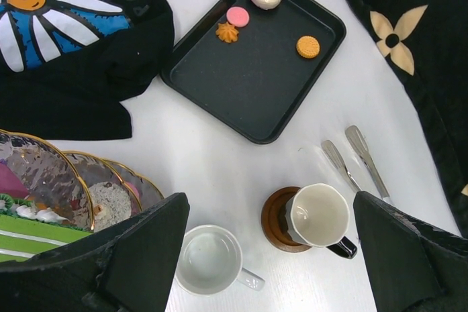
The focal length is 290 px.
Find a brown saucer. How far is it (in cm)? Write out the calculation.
Pixel: (274, 226)
Edge pixels: (277, 190), (289, 252)
Size in the image = sqrt((289 - 277)^2 + (252 - 190)^2) = 63 px
Real size: about 10.1 cm
Depth = focal length * real size / size in the image = 290 * 10.1 / 63 = 46.5 cm
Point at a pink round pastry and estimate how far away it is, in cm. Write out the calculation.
Pixel: (235, 20)
Edge pixels: (226, 17), (248, 17)
Size in the image = 248 - 226 = 22 px
Real size: about 4.4 cm
Depth = focal length * real size / size in the image = 290 * 4.4 / 22 = 58.0 cm
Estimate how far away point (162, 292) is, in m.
0.113
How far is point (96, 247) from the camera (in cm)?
8.0
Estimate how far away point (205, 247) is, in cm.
44.8
